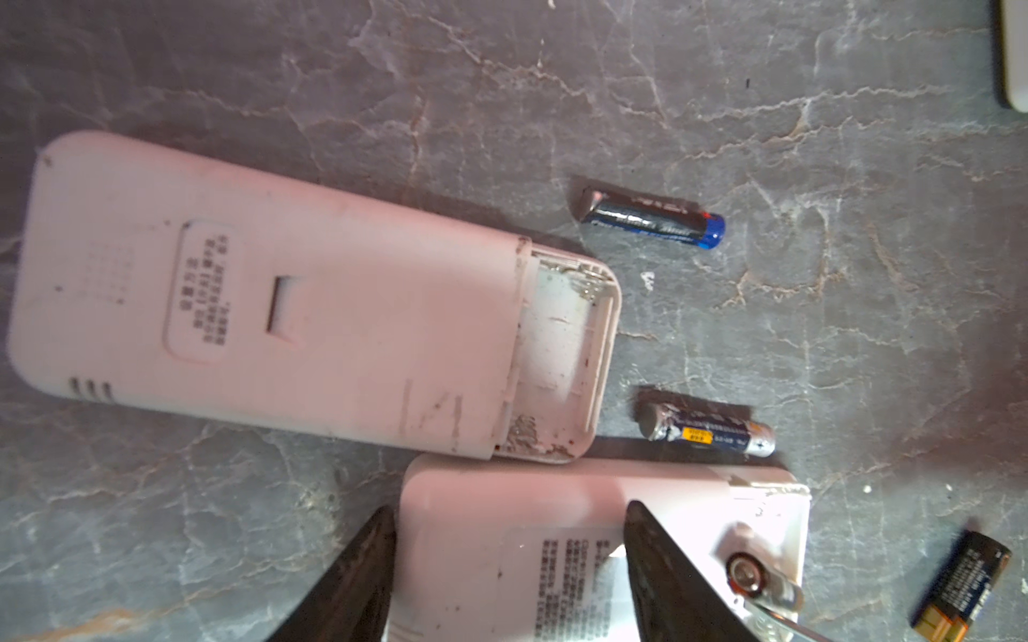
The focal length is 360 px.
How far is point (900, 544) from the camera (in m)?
0.135
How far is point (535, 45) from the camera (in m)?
0.102
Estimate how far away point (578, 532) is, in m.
0.094
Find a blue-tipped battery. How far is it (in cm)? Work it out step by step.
Location: (640, 215)
Edges: (582, 202), (724, 233)
Span in the image = √((724 - 582)² + (233 - 202)²) = 145 px
Actual span ≈ 4.3 cm
Depth = focal length × actual span / span in the image = 360 × 4.3 / 145 = 10.7 cm
